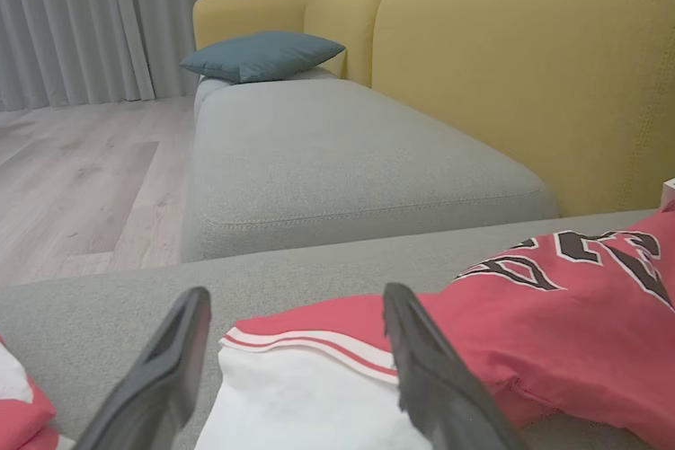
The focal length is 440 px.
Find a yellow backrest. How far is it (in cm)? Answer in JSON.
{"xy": [623, 51], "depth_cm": 56.1}
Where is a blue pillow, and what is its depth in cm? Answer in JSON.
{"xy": [263, 56], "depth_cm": 156.2}
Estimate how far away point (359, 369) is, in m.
0.228
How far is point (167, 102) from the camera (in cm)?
328.6
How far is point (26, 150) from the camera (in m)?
2.277
